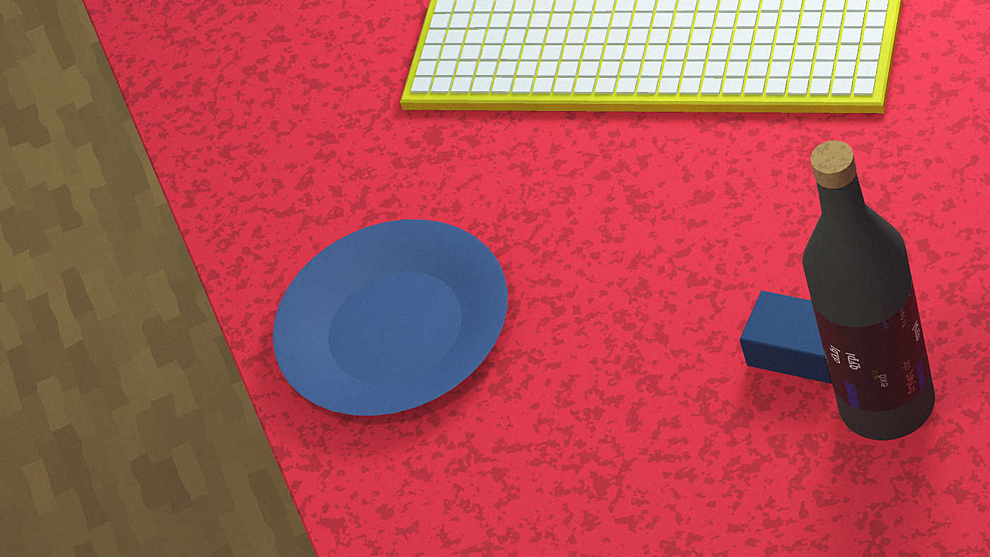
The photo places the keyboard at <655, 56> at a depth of 2.42 metres.
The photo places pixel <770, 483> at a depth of 2.15 metres.
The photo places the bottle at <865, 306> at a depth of 2.01 metres.
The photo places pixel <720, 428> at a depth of 2.19 metres.
